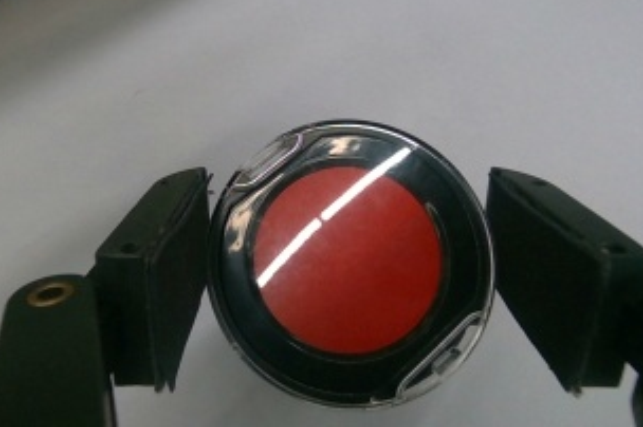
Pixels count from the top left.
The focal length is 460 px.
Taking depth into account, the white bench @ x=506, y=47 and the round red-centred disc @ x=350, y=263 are 16.6 centimetres apart.
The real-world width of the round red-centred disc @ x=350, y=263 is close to 3.4 centimetres.
